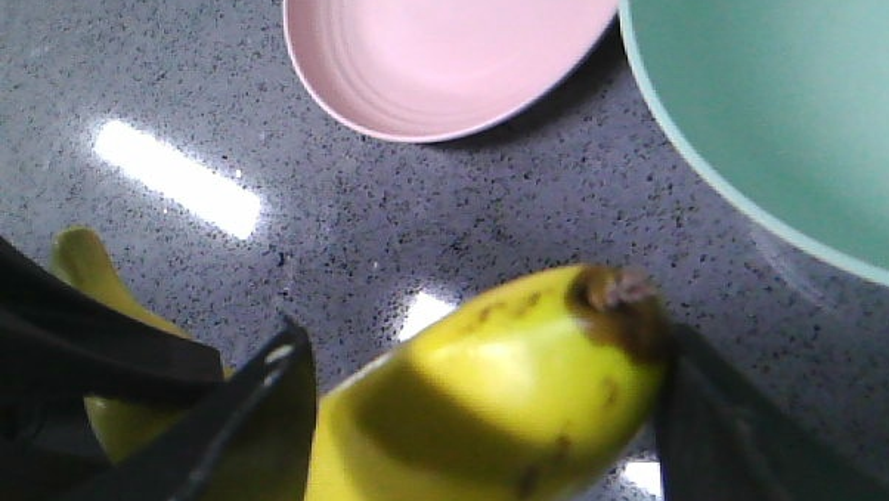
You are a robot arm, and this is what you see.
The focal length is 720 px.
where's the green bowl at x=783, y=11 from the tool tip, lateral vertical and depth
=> Right: 10.8 cm, then up: 3.7 cm, then forward: 15.9 cm
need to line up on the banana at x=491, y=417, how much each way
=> Right: 0.1 cm, then down: 0.0 cm
